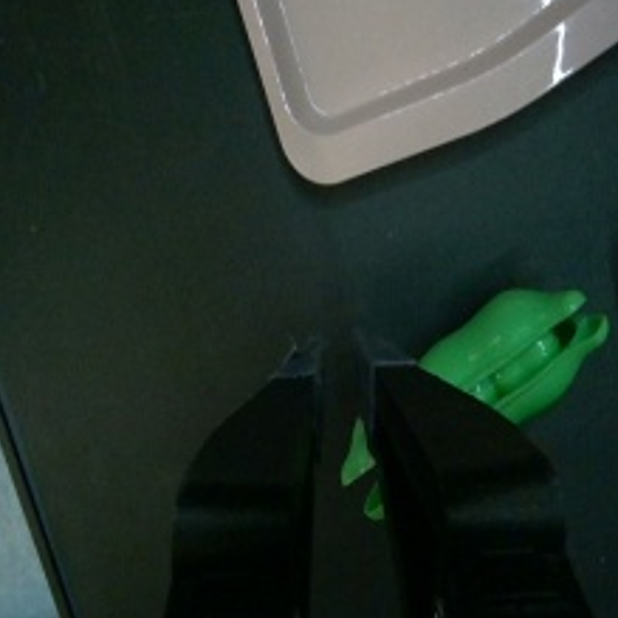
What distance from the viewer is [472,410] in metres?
0.09

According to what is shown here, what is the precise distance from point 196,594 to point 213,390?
4.68 inches

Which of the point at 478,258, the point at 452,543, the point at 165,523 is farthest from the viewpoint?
the point at 165,523

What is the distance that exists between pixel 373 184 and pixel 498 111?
4.7cm

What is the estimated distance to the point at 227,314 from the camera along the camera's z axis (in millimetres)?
183

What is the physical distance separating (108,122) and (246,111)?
6.2 cm

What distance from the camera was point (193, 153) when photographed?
18.2 centimetres

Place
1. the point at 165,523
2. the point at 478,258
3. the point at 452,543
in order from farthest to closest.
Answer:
the point at 165,523 > the point at 478,258 > the point at 452,543

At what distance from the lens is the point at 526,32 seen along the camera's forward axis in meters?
0.15

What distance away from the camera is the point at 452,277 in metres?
0.16

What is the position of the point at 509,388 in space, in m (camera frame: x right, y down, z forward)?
(0.065, 0.019, 0.142)

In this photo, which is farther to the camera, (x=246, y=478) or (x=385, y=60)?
(x=385, y=60)

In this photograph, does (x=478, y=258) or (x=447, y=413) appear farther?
(x=478, y=258)

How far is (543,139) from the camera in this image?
15.5 cm

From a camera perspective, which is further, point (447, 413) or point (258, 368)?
point (258, 368)

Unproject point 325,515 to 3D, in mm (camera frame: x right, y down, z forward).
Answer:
(7, 62, 180)

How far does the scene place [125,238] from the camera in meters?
0.19

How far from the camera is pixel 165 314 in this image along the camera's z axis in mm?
188

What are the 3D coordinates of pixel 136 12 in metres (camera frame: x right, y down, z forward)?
(-0.071, -0.092, 0.183)

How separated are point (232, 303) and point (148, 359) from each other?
4.3cm

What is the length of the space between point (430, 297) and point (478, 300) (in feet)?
0.06

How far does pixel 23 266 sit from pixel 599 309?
237 millimetres

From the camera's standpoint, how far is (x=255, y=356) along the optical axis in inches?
7.15
